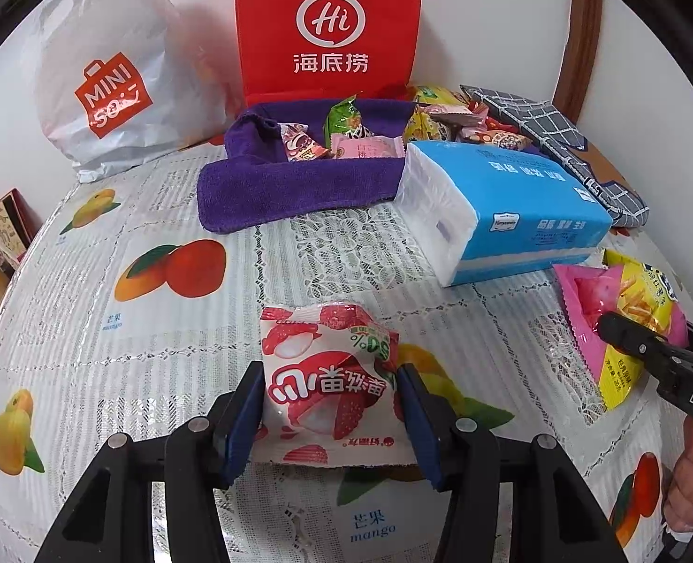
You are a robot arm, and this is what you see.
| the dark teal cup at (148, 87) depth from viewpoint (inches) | Not in the image. |
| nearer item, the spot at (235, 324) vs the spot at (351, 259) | spot at (235, 324) |
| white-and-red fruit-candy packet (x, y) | (328, 383) |
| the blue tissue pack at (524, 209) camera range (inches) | 5.1 |
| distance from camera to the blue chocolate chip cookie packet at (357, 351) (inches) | Not in this picture. |
